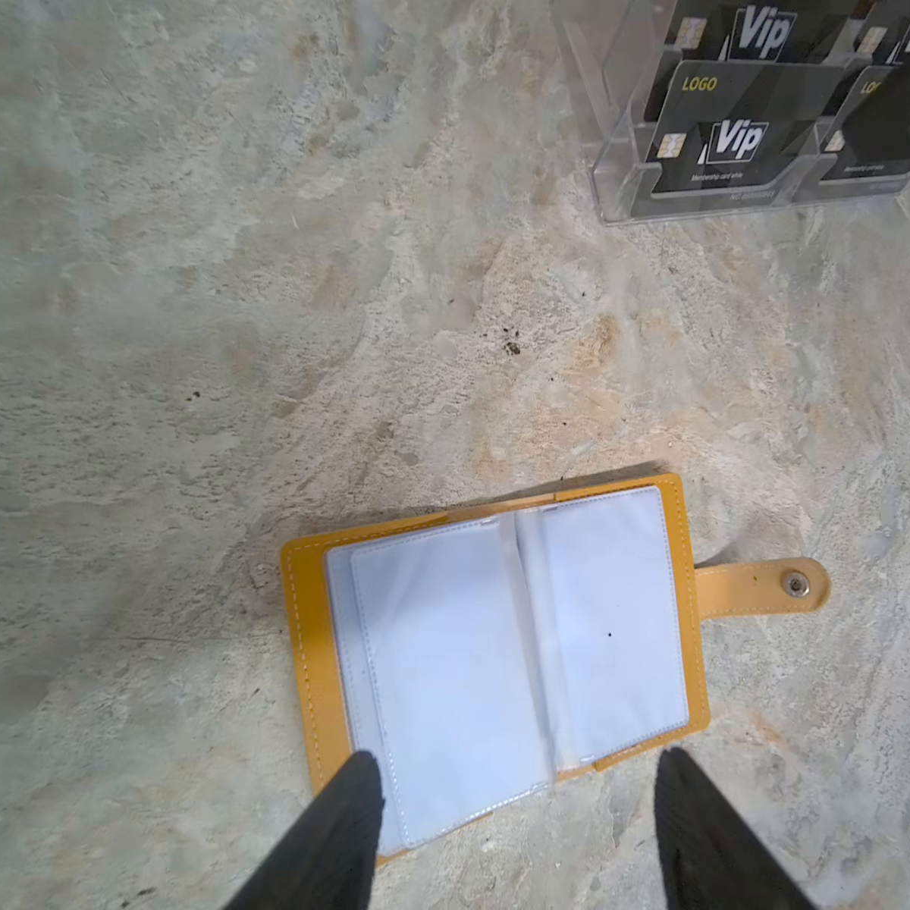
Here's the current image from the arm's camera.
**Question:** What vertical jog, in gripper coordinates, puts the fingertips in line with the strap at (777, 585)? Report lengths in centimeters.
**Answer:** The TCP, moving up or down in the gripper's own frame to center on the strap at (777, 585), needs to go 4.4 cm down.

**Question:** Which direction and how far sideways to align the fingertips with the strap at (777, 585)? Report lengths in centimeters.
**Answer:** Maybe 10.6 cm right.

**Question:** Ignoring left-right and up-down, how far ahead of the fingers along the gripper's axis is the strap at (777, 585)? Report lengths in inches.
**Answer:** About 4.2 in, forward only.

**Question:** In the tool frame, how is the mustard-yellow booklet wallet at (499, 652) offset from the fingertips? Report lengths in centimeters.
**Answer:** Move 0.8 cm left, 4.7 cm down and 7.5 cm forward.

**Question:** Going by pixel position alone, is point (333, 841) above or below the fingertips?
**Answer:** Point (333, 841) appears below the fingertips in the camera image.

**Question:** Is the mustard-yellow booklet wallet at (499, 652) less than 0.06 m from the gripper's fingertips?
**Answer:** No

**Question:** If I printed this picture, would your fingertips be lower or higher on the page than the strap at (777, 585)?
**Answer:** In the picture, the fingertips appear lower than the strap at (777, 585).

